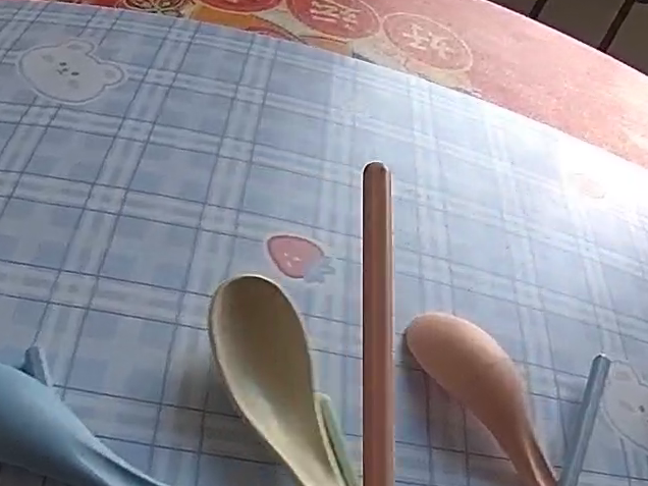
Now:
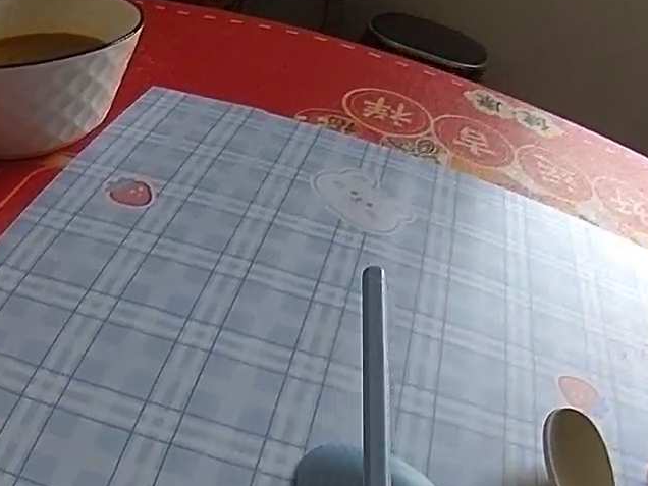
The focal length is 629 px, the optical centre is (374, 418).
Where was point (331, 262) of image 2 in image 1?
[11, 145]
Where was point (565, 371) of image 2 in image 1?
[280, 230]
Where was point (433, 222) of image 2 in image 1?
[148, 80]
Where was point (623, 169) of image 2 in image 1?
[430, 5]
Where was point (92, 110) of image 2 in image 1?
out of view
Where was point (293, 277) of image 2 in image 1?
out of view
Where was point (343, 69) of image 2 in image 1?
out of view
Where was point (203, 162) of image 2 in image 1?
out of view
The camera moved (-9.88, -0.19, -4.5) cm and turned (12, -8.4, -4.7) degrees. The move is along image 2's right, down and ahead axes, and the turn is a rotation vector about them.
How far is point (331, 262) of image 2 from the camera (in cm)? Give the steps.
Same point in image 1: (11, 145)
Lens distortion: too large to triangulate
Estimated depth ≈ 32.3 cm
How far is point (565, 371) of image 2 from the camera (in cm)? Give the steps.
Same point in image 1: (280, 230)
Lens distortion: too large to triangulate
Estimated depth ≈ 32.6 cm
